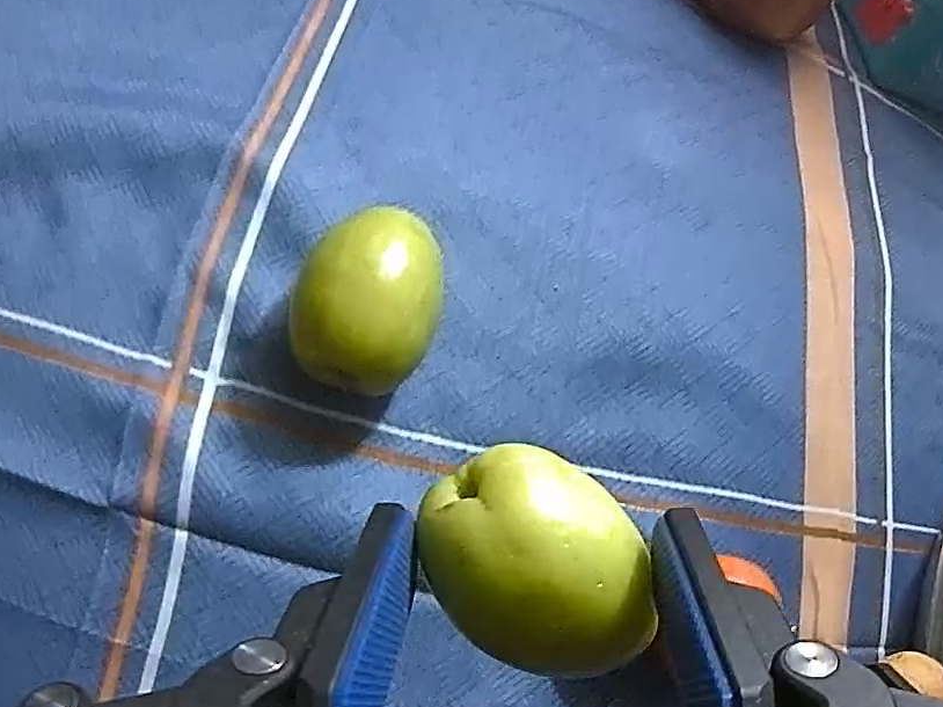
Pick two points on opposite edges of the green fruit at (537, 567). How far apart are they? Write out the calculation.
Physical size: about 3.5 cm
Edge pixels: (458, 628), (621, 505)
Size in the image = sqrt((621 - 458)^2 + (628 - 505)^2) = 204 px
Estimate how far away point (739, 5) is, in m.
0.287
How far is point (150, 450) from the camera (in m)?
0.167
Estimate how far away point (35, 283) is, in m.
0.171
